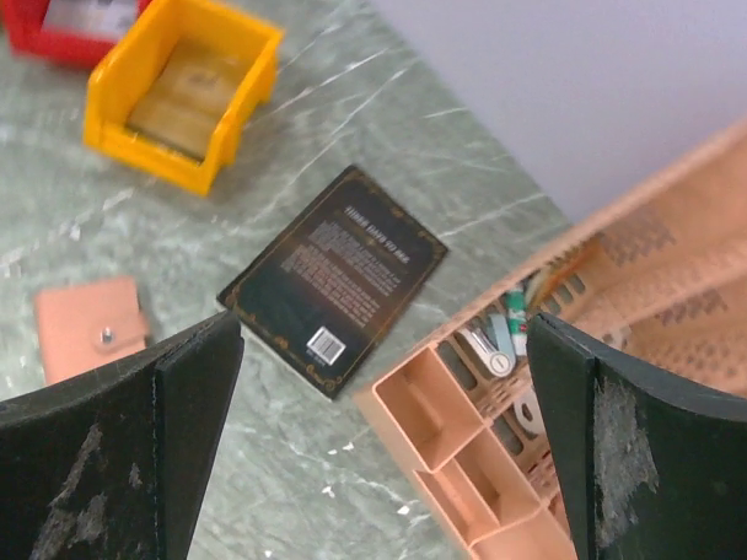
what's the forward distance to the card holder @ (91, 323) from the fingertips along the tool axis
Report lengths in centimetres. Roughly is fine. 13 centimetres
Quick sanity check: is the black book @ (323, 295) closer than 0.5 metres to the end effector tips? yes
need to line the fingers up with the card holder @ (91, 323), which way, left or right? left
